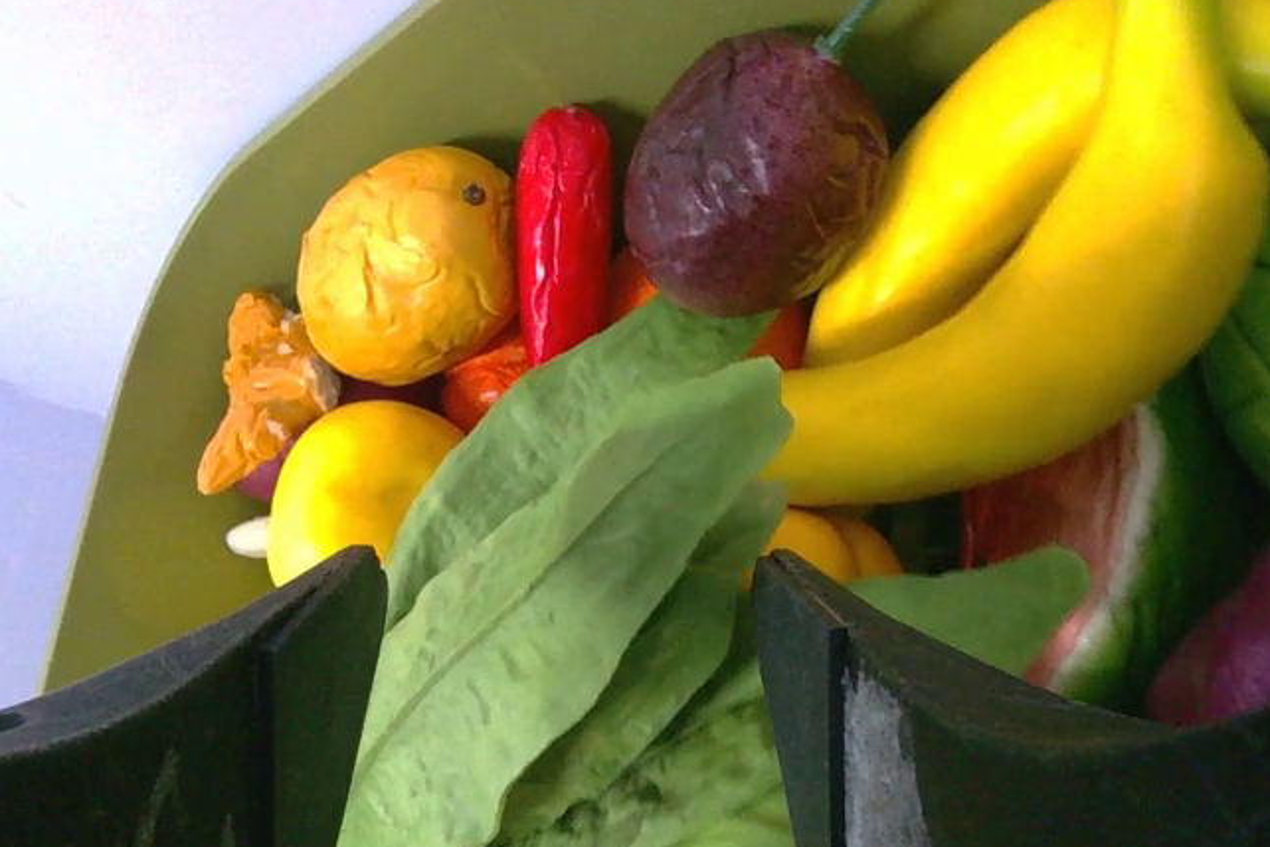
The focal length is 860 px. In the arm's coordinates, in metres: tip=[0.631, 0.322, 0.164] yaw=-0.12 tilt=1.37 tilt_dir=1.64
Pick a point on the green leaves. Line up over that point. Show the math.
Green leaves: at (576, 525)
Going straight down, the gripper lands at: (595, 577)
Offset right in the image ≈ -0.003 m
Offset up in the image ≈ 0.011 m
Image right, in the arm's axes = (cos(yaw), sin(yaw)) = (cos(-0.12), sin(-0.12)) = (0.993, -0.120)
Image up, in the arm's axes = (-sin(yaw), cos(yaw)) = (0.120, 0.993)
Move = offset right × image right + offset up × image up = -0.003 × (0.993, -0.120) + 0.011 × (0.120, 0.993) = (-0.002, 0.011) m
Goal = tip + move = (0.631, 0.322) + (-0.002, 0.011) = (0.629, 0.333) m
Distance to move = √((-0.002)² + 0.011²) = 0.011 m
Lined up to begin with (within 0.02 m)? 0.011 < 0.02, so yes
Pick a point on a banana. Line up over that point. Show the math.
Banana: at (1031, 287)
Going straight down, the gripper lands at: (595, 577)
Offset right in the image ≈ 0.072 m
Offset up in the image ≈ 0.046 m
Image right, in the arm's axes = (cos(yaw), sin(yaw)) = (cos(-0.12), sin(-0.12)) = (0.993, -0.120)
Image up, in the arm's axes = (-sin(yaw), cos(yaw)) = (0.120, 0.993)
Move = offset right × image right + offset up × image up = 0.072 × (0.993, -0.120) + 0.046 × (0.120, 0.993) = (0.077, 0.037) m
Goal = tip + move = (0.631, 0.322) + (0.077, 0.037) = (0.708, 0.359) m
Distance to move = √(0.077² + 0.037²) = 0.085 m
Lined up to begin with (within 0.02 m)? 0.085 ≥ 0.02, so no
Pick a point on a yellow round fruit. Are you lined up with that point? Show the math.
Yellow round fruit: at (349, 485)
Going straight down, the gripper lands at: (595, 577)
Offset right in the image ≈ -0.104 m
Offset up in the image ≈ 0.050 m
Image right, in the arm's axes = (cos(yaw), sin(yaw)) = (cos(-0.12), sin(-0.12)) = (0.993, -0.120)
Image up, in the arm's axes = (-sin(yaw), cos(yaw)) = (0.120, 0.993)
Move = offset right × image right + offset up × image up = -0.104 × (0.993, -0.120) + 0.050 × (0.120, 0.993) = (-0.097, 0.062) m
Goal = tip + move = (0.631, 0.322) + (-0.097, 0.062) = (0.534, 0.384) m
Distance to move = √((-0.097)² + 0.062²) = 0.115 m
Lined up (within 0.02 m)? 0.115 ≥ 0.02, so no
